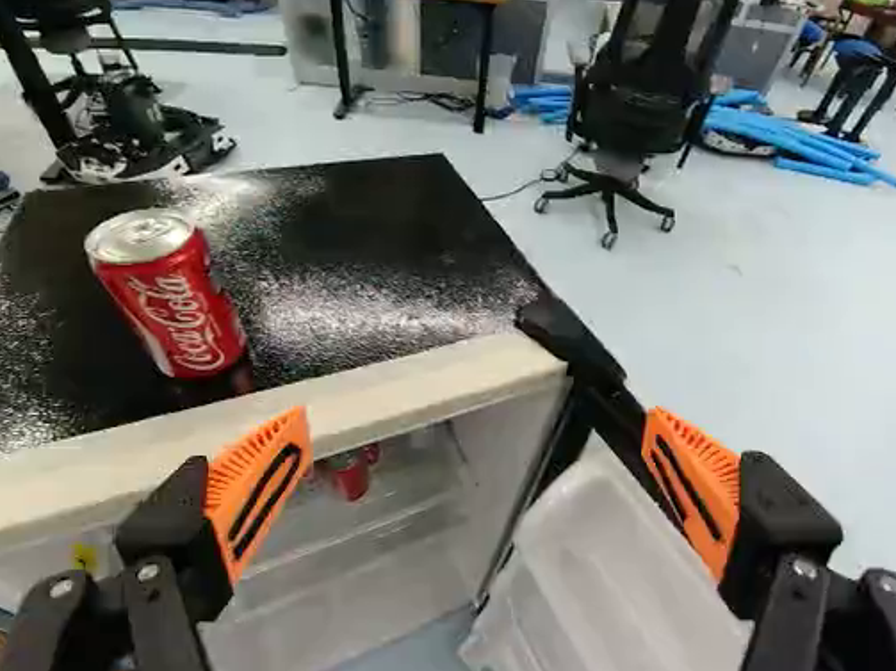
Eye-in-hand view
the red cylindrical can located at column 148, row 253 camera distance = 23.3 cm
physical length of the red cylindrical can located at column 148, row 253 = 11.4 cm
